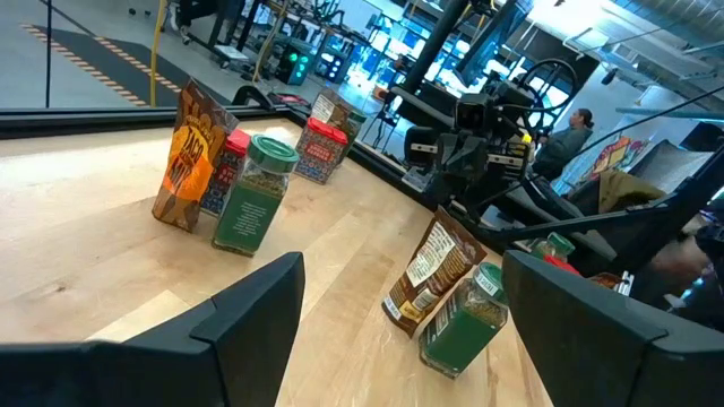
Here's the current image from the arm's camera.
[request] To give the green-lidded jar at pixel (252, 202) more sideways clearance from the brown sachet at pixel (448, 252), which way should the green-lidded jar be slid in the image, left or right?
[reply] left
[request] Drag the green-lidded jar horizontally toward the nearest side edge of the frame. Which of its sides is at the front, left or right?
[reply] left
